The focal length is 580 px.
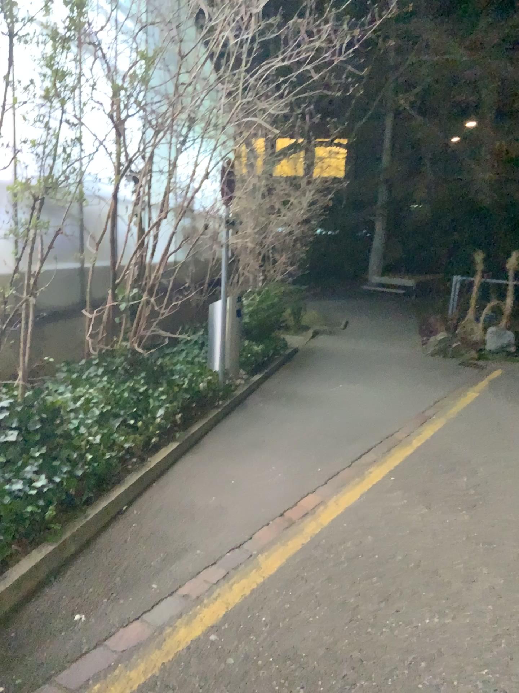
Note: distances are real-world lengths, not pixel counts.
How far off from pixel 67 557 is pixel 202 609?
0.76 metres

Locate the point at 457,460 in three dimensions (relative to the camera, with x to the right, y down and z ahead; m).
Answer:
(1.55, 0.95, 4.50)

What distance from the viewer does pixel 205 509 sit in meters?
3.49

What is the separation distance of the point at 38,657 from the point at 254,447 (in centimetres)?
255

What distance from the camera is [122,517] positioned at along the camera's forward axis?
330cm

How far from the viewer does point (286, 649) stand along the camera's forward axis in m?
2.30

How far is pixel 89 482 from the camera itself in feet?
10.9

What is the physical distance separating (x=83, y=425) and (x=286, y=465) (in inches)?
59.2

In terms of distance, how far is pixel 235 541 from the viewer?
123 inches

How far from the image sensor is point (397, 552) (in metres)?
3.10

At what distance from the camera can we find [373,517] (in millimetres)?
3510

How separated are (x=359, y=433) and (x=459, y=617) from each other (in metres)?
2.46

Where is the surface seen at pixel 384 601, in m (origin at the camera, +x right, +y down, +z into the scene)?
(0.58, 1.21, 2.66)

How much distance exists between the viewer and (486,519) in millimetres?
3535

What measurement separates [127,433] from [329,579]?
1.78 m

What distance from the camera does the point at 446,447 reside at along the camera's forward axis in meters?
4.78

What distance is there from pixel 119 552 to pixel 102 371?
195cm

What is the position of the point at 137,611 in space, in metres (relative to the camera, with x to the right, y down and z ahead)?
(-0.52, 1.18, 2.49)
